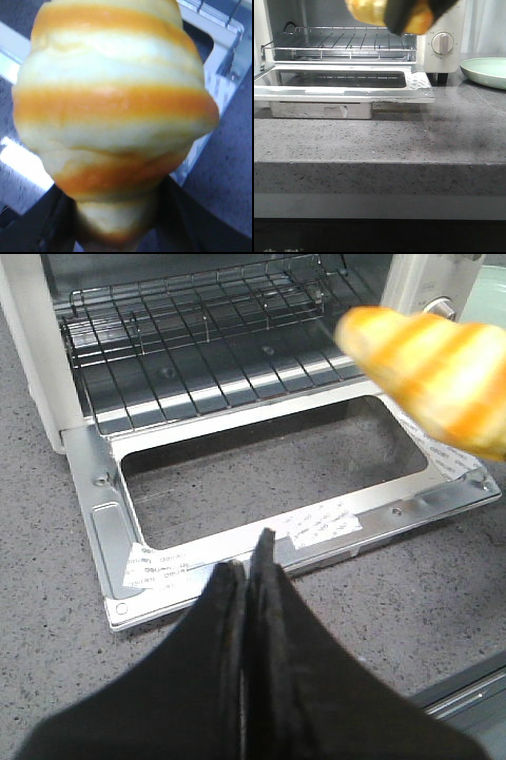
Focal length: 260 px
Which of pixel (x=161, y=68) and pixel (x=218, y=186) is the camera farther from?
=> pixel (x=218, y=186)
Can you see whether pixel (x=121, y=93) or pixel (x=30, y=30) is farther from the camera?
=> pixel (x=30, y=30)
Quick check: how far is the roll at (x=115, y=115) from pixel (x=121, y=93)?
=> 0.007 metres
